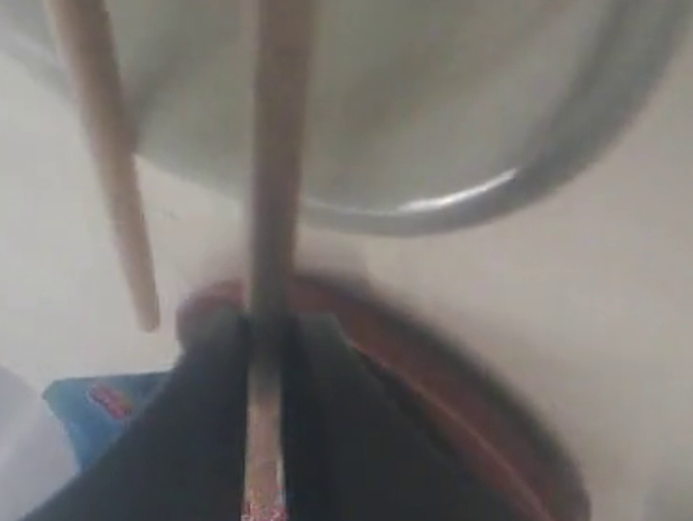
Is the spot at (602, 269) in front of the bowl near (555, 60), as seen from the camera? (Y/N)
N.
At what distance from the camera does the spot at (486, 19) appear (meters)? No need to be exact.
0.12 m from the camera.
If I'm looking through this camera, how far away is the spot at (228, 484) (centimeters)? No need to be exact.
Estimated at 8 cm.
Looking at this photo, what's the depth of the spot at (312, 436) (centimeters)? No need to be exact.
Its depth is about 9 cm.
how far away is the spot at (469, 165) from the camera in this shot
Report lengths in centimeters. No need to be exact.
Roughly 11 cm.
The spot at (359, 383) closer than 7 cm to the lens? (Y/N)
N.
